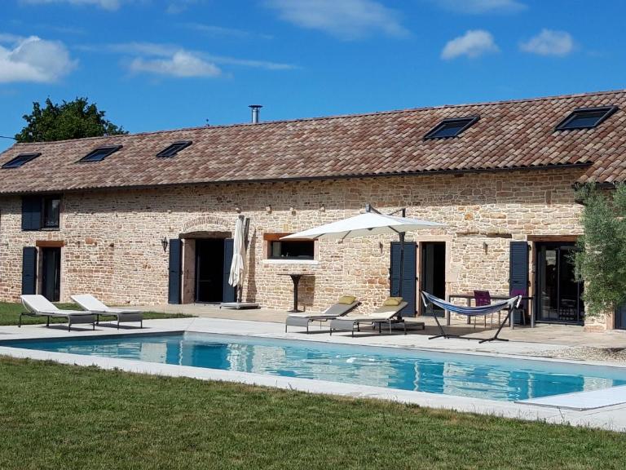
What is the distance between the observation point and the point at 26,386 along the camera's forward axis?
28.1 feet

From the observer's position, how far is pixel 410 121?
2186 cm

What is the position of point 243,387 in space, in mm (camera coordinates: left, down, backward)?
(651, 1430, -8699)

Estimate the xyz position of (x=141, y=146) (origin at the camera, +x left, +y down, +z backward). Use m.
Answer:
(4.85, -2.50, -26.42)

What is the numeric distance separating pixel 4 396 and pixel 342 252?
12531 mm

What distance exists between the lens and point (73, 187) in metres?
24.5

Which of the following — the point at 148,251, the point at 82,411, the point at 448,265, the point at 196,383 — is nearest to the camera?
the point at 82,411

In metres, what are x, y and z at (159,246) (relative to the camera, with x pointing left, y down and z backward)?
(3.80, 0.29, -23.10)

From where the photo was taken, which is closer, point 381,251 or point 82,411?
point 82,411

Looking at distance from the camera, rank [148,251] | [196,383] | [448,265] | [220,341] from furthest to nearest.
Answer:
1. [148,251]
2. [448,265]
3. [220,341]
4. [196,383]

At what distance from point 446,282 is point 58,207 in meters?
12.1

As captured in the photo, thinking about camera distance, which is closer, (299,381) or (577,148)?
(299,381)

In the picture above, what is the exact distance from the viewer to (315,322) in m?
18.2

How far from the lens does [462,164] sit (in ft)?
59.0

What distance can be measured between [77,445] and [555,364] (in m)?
6.90

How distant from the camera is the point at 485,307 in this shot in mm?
13561

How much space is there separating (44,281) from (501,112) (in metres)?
13.5

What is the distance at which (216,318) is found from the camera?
19.1 metres

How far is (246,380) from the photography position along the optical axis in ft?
30.5

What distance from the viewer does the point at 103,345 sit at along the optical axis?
14084mm

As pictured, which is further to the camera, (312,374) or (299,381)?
(312,374)

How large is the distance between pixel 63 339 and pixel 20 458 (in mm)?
8563

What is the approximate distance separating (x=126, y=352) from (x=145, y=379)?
166 inches
